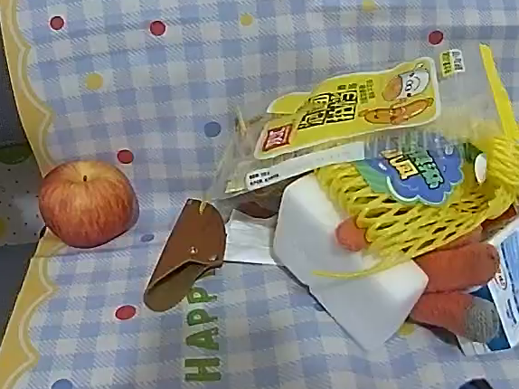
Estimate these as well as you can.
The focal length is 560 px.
Q1. When shrinking the frame from the left edge only, which survives the crop longest, the white block seen at (369, 305) or the red apple?
A1. the white block

Q2. After flipping this image so left swaps with right, is the red apple on the left or right?
A2. right

